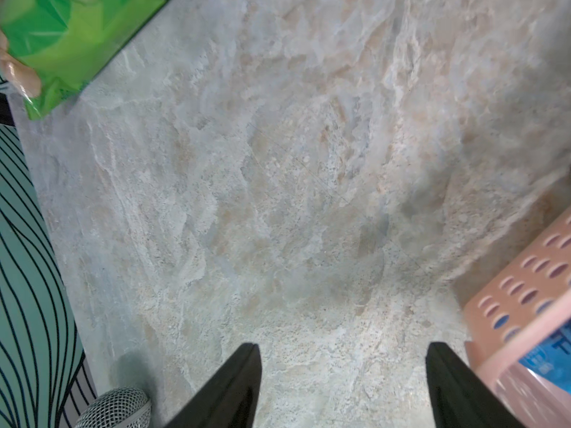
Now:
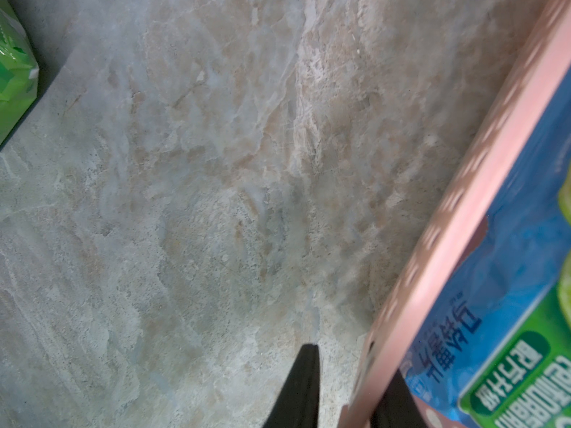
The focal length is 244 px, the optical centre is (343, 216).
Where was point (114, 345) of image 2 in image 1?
[190, 228]
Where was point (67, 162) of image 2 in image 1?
[178, 61]
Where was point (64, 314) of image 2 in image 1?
[150, 196]
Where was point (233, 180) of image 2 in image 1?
[327, 88]
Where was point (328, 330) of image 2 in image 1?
[394, 236]
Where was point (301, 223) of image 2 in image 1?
[386, 133]
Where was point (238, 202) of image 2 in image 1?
[328, 108]
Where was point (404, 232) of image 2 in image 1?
[490, 150]
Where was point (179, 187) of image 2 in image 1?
[275, 91]
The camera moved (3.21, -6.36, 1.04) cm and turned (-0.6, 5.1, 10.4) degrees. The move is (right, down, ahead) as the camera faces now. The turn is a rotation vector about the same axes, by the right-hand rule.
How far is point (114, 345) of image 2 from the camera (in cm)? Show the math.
Same point in image 1: (190, 228)
Lens distortion: small, but non-square pixels can throw off triangulation
Depth ~ 19.8 cm
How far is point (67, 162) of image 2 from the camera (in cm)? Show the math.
Same point in image 1: (178, 61)
Lens distortion: small, but non-square pixels can throw off triangulation
Depth ~ 20.0 cm
